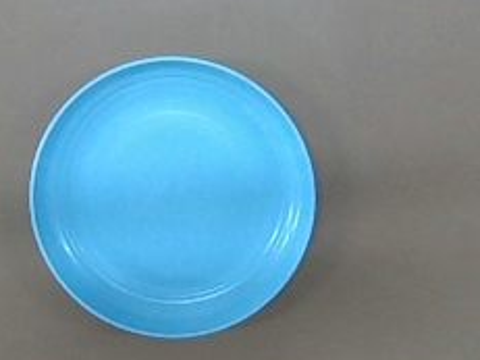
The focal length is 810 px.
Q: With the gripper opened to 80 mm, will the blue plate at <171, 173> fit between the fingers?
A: no
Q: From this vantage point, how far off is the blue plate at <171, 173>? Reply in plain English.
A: The blue plate at <171, 173> appears at a camera distance of 573 mm.
